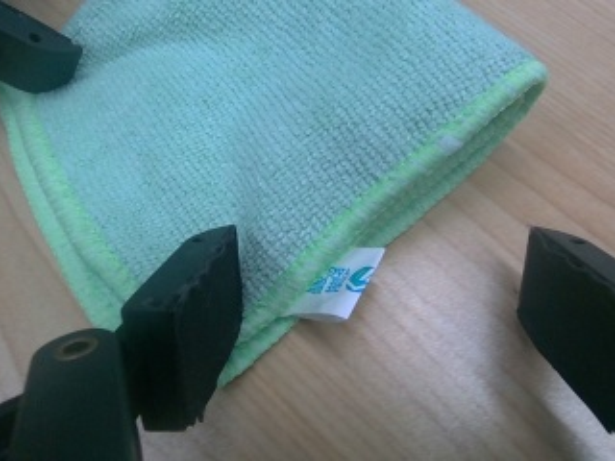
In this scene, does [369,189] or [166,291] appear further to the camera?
[369,189]

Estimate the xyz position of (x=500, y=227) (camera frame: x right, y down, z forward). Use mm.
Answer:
(53, -1, 111)

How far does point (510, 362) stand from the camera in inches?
3.79

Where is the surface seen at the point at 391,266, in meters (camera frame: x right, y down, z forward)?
(0.023, 0.010, 0.111)

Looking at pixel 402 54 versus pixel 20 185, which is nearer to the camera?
pixel 402 54

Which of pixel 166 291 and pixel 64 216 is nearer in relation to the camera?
pixel 166 291

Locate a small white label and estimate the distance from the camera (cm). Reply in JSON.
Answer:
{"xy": [343, 283], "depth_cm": 8.8}

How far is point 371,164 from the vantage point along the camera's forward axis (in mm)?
91

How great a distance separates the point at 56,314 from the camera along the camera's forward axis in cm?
11.6

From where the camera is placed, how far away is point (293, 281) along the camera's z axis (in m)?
0.09

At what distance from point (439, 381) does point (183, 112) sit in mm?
94

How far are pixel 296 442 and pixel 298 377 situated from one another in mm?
14

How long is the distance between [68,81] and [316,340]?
0.383 feet

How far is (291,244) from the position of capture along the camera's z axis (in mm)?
91

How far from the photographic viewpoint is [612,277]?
64 millimetres

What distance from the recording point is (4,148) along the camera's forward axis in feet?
0.48

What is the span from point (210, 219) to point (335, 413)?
0.05m

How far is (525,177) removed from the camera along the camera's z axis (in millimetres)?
116
